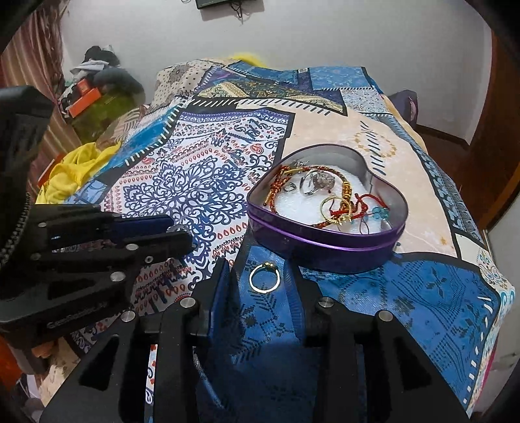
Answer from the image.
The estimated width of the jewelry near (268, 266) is 0.8in.
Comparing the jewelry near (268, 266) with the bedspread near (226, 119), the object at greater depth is the bedspread.
